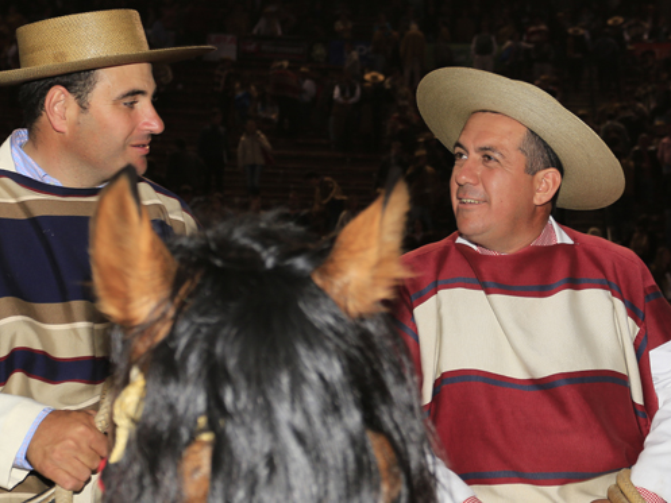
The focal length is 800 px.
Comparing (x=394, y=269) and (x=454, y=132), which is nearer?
(x=394, y=269)

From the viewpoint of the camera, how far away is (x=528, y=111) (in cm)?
253

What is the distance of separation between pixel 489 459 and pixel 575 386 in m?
0.33

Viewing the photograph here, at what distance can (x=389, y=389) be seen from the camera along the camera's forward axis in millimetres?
1081

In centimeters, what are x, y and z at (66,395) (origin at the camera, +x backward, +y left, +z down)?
(-204, 67, 36)

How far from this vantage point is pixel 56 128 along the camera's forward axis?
2.31 metres

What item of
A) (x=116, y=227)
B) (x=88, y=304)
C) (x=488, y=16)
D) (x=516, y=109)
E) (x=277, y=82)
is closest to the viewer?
(x=116, y=227)

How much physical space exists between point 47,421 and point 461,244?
138 centimetres

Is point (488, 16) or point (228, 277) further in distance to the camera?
point (488, 16)

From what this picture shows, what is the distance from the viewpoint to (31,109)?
2372mm

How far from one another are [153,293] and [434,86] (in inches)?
74.9

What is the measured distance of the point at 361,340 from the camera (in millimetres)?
1084

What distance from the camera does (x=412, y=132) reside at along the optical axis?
49.2 feet

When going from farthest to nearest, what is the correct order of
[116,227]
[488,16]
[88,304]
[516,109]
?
[488,16]
[516,109]
[88,304]
[116,227]

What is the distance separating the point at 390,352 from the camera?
1120mm

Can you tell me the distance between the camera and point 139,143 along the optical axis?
93.8 inches

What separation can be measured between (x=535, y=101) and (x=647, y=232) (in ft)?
31.3

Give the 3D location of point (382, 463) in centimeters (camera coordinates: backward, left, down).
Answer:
(-105, -6, 28)

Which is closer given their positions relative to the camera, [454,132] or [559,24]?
[454,132]

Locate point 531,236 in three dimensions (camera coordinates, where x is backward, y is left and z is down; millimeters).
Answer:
(-2603, -641, -49)

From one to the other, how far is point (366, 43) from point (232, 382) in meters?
20.4

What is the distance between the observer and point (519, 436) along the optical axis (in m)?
2.25

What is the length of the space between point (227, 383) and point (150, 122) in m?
1.54
